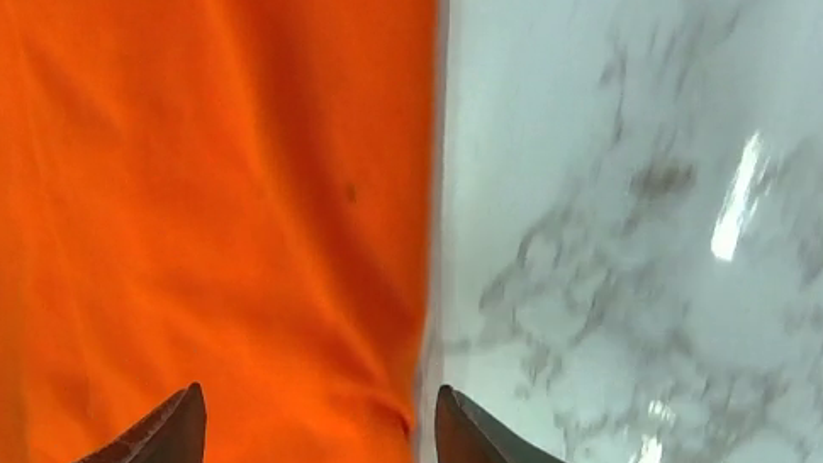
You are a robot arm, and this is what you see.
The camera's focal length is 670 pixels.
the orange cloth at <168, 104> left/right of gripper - left
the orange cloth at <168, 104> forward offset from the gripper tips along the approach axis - 0.08 m
